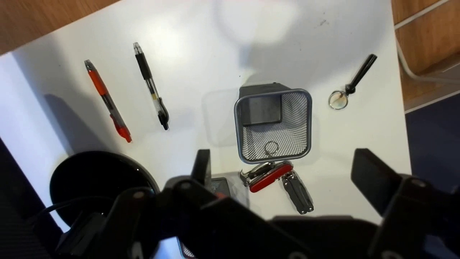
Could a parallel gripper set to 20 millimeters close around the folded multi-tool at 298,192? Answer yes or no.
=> no
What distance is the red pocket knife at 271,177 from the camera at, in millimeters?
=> Close to 476 millimeters.
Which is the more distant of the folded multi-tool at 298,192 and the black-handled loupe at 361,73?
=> Looks like the folded multi-tool.
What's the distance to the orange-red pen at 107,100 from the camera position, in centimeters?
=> The orange-red pen at 107,100 sits about 41.9 centimeters away.
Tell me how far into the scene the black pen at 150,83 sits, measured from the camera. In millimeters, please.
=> Its depth is about 412 millimeters.
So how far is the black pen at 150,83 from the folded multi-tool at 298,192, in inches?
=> About 12.8 inches, straight-line.
